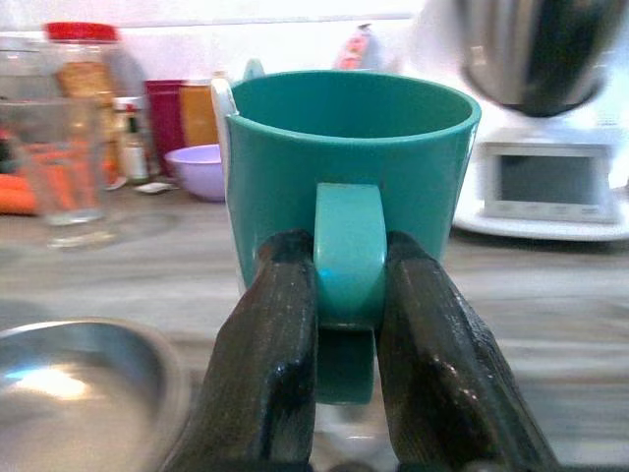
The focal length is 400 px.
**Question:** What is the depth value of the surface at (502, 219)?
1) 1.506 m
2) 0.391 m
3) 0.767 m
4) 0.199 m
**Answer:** 2

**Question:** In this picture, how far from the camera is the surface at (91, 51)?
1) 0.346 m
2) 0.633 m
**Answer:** 2

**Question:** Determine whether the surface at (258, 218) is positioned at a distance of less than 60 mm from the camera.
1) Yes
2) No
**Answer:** 2

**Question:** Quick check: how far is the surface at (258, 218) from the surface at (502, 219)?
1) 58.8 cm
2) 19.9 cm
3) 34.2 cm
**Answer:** 3

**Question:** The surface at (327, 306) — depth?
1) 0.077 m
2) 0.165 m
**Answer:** 1

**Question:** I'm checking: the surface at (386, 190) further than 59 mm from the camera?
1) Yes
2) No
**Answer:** 1

